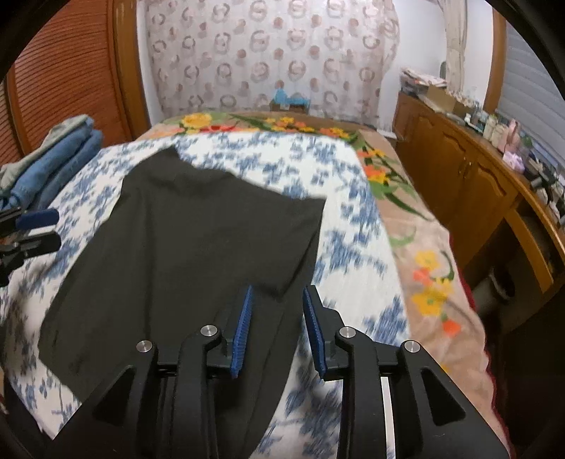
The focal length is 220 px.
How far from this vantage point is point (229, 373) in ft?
0.199

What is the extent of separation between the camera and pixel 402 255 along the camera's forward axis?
19.50 inches

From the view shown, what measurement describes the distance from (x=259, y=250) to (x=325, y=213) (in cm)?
8.1

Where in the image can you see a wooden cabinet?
[470, 177]

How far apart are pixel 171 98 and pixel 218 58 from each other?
63.2cm

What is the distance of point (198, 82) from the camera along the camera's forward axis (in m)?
1.583

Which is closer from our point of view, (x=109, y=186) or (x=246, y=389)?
(x=246, y=389)

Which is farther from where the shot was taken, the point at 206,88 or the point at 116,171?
the point at 206,88

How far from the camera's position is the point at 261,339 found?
12.6 centimetres

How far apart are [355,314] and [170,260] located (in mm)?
150

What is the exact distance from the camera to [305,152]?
295 millimetres

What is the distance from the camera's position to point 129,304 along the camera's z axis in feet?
0.421

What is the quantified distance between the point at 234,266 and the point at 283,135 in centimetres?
25.8

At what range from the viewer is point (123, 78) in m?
0.810

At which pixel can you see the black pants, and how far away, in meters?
(198, 240), 0.179 meters

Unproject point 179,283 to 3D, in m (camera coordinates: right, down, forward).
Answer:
(-0.073, 0.037, 0.151)

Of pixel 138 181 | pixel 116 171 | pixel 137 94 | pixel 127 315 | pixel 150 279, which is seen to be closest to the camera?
pixel 127 315

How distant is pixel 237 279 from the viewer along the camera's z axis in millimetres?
154

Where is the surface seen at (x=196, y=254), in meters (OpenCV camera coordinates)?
(-0.065, 0.016, 0.169)
